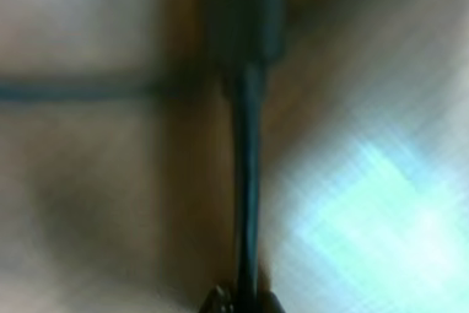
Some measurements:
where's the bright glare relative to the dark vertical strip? To the right of it
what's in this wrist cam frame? A very blurry close-up of a dark, thin, cable-like shape running down the middle, over a brownish-grey surface with a bright bluish glare at the lower right.
how far left right up down to get on the point at [246, 190]
(in millimeters) A rough figure will do. 1 to the left / 31 up
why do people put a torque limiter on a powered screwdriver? It stops the driver from overtightening and stripping the screw.
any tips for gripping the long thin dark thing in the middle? Grip gently, don't yank it
